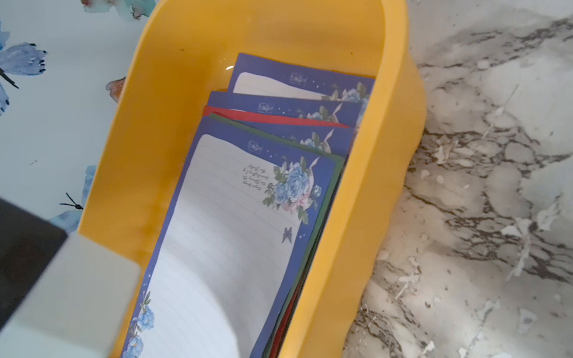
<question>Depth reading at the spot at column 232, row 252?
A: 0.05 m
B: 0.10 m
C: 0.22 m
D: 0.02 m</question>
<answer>C</answer>
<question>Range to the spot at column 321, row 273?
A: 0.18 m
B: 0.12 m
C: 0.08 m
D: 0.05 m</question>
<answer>B</answer>
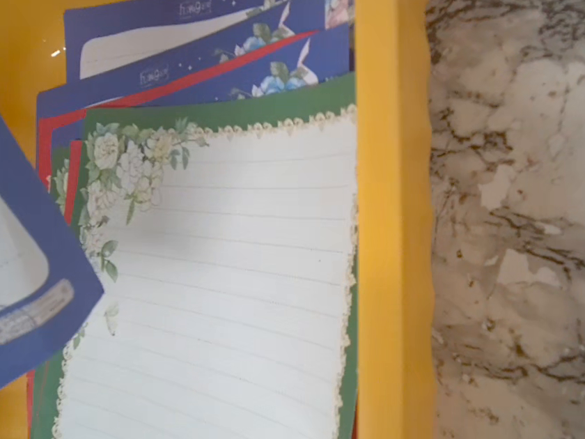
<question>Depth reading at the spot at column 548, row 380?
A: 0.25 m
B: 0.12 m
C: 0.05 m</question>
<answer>B</answer>
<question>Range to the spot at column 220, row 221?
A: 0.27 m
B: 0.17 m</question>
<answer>B</answer>
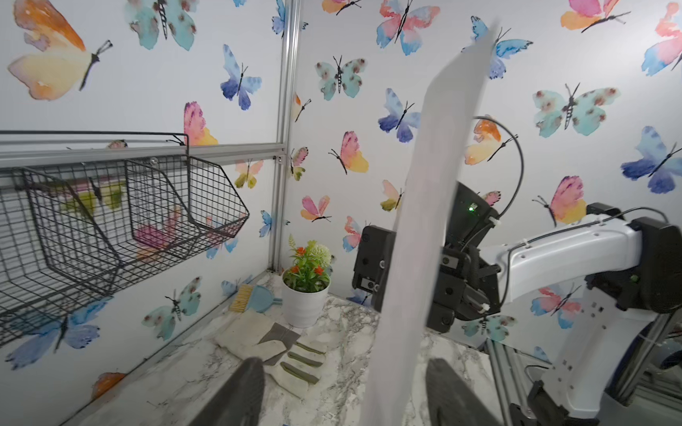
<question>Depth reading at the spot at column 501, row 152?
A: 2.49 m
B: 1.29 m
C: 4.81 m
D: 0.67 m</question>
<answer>D</answer>
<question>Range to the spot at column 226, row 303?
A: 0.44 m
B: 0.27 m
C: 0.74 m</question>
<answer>C</answer>
